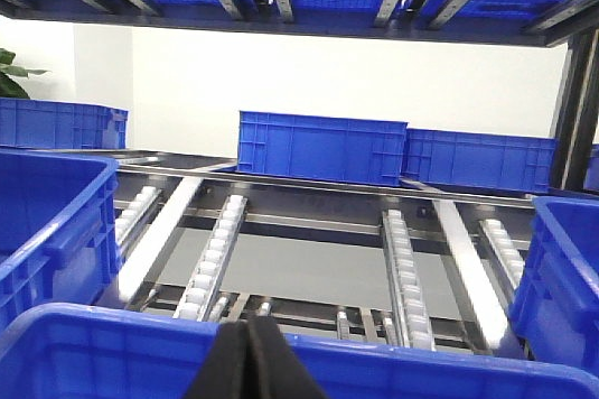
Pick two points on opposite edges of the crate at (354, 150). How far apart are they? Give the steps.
Physical size ≈ 42.0 cm
Opposite edges: (239, 141), (402, 154)
Size in pixels = √((402 − 239)² + (154 − 141)²) = 164 px
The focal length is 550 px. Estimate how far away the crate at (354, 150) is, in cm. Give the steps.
Distance = focal length × physical size / size in pixels = 550 × 42.0 / 164 = 140.9 cm
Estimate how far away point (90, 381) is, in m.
0.46
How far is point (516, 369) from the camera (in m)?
0.39
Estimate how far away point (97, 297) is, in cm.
71.1
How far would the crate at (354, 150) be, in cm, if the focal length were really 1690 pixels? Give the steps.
Distance = focal length × physical size / size in pixels = 1690 × 42.0 / 164 = 432.8 cm
